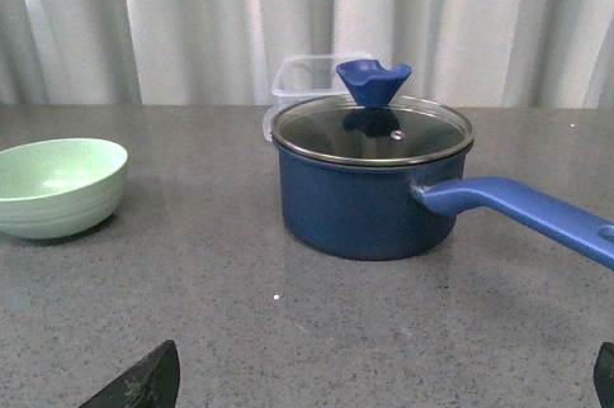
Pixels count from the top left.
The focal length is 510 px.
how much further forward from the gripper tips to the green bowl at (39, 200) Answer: Still 10.9 inches.
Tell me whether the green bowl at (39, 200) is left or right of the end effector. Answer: Left for the green bowl at (39, 200).
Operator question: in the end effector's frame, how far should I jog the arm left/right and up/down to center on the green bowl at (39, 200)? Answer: The gripper should go 9.4 inches to the left and 3.8 inches down.
